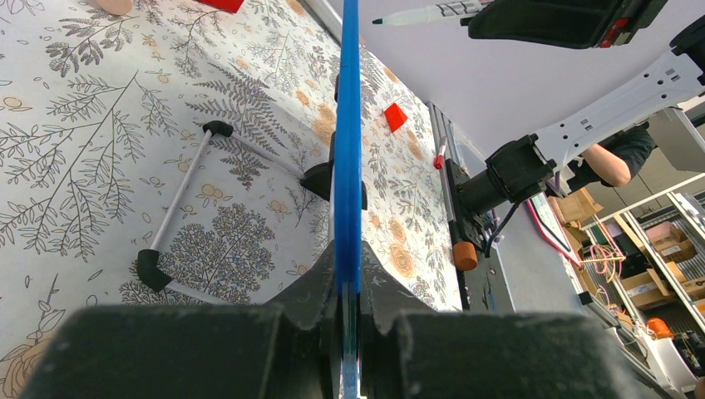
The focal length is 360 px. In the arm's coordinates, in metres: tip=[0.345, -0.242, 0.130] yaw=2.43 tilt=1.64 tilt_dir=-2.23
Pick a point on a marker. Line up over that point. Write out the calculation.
Marker: at (407, 20)
Where the gripper would land: (219, 341)
Gap right in the image ≈ 0.001 m
Gap up in the image ≈ 0.154 m
Image right, in the arm's axes = (cos(yaw), sin(yaw)) = (cos(2.43), sin(2.43)) = (-0.757, 0.653)
Image up, in the arm's axes = (-sin(yaw), cos(yaw)) = (-0.653, -0.757)
Move = gap right · image right + gap up · image up = 0.001 · (-0.757, 0.653) + 0.154 · (-0.653, -0.757) = (-0.101, -0.116) m
Goal = tip + move = (0.345, -0.242) + (-0.101, -0.116) = (0.244, -0.358) m
Length of the move = √((-0.101)² + (-0.116)²) = 0.154 m
Lined up before the move (within 0.02 m)? 0.154 ≥ 0.02, so no
